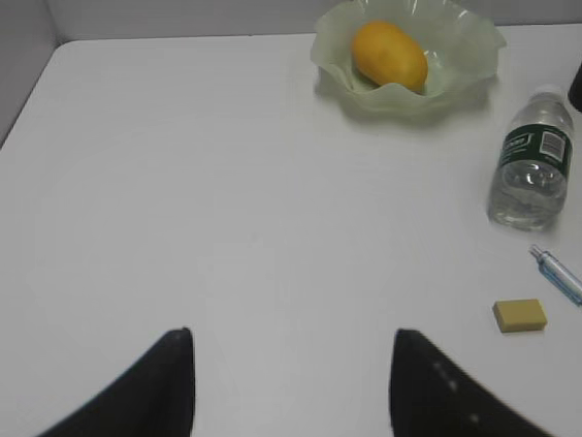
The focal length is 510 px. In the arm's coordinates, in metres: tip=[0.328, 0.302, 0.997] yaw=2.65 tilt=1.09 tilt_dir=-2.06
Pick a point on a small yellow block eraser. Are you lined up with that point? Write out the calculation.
Small yellow block eraser: at (517, 315)
Going straight down, the gripper lands: below the picture
Error right in the picture: about 0.172 m
Error up in the picture: about 0.153 m
Picture right, in the arm's axes = (cos(yaw), sin(yaw)) = (cos(2.65), sin(2.65)) = (-0.882, 0.472)
Picture up, in the arm's axes = (-sin(yaw), cos(yaw)) = (-0.472, -0.882)
Move = error right * picture right + error up * picture up = 0.172 * (-0.882, 0.472) + 0.153 * (-0.472, -0.882) = (-0.224, -0.054) m
New position = tip + move = (0.328, 0.302) + (-0.224, -0.054) = (0.104, 0.248) m
Distance to move = sqrt((-0.224)^2 + (-0.054)^2) = 0.230 m
Lined up (within 0.02 m)? 0.230 >= 0.02, so no
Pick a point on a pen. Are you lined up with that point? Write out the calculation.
Pen: at (551, 268)
Going straight down, the gripper lands: below the picture
Error right in the picture: about 0.214 m
Error up in the picture: about 0.200 m
Picture right, in the arm's axes = (cos(yaw), sin(yaw)) = (cos(2.65), sin(2.65)) = (-0.882, 0.472)
Picture up, in the arm's axes = (-sin(yaw), cos(yaw)) = (-0.472, -0.882)
Move = error right * picture right + error up * picture up = 0.214 * (-0.882, 0.472) + 0.200 * (-0.472, -0.882) = (-0.283, -0.075) m
New position = tip + move = (0.328, 0.302) + (-0.283, -0.075) = (0.045, 0.227) m
Distance to move = sqrt((-0.283)^2 + (-0.075)^2) = 0.293 m
Lined up (within 0.02 m)? 0.293 >= 0.02, so no
